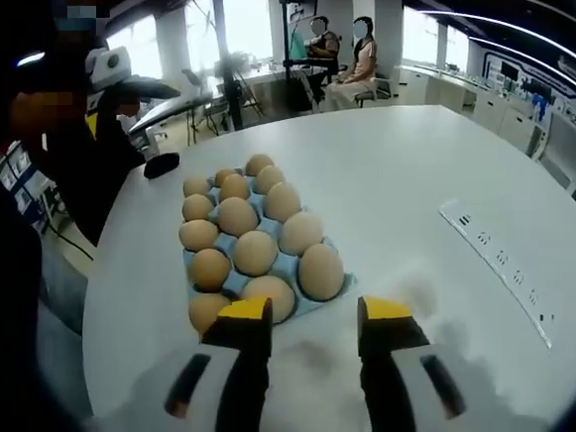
Sweeping your gaze from the left side of the picture, which of the tan egg at pixel 321,272 or the flush socket strip at pixel 480,236 would you notice earlier? The tan egg
If this photo were printed on thin paper and viewed through the back against a light, would the tan egg at pixel 321,272 appear to the right or left of the flush socket strip at pixel 480,236? Right
